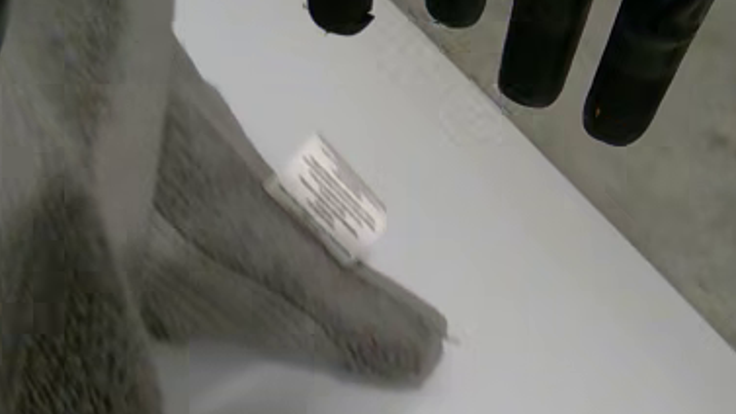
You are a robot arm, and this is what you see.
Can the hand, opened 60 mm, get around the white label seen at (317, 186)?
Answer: Yes.
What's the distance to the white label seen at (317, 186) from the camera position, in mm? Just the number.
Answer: 305
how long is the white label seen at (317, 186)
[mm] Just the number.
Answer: 46
